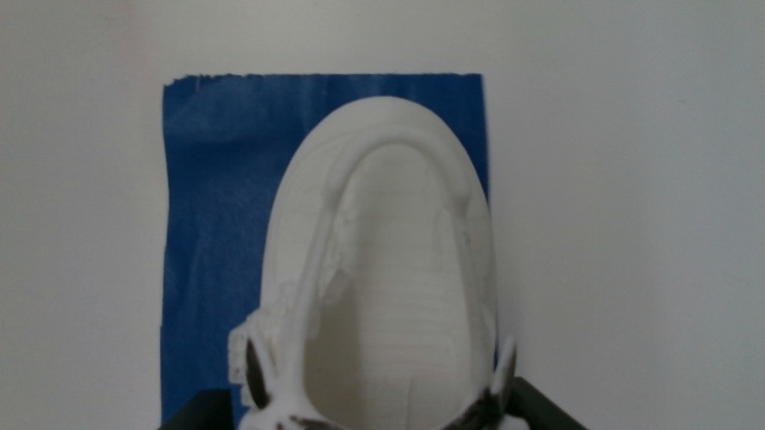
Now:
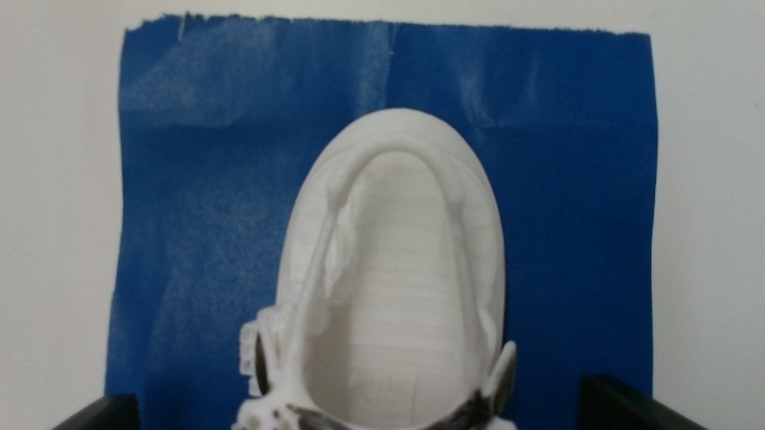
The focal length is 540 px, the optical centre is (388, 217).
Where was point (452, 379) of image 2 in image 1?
moved
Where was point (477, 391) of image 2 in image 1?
moved
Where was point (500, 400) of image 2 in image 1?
on the gripper
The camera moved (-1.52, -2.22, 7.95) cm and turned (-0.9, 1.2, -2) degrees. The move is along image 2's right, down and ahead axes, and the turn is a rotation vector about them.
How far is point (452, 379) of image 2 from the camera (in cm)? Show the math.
In image 1: it moved, so can't triangulate
Depth: about 10.5 cm
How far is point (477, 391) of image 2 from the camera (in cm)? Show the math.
In image 1: it moved, so can't triangulate
Depth: about 10.4 cm
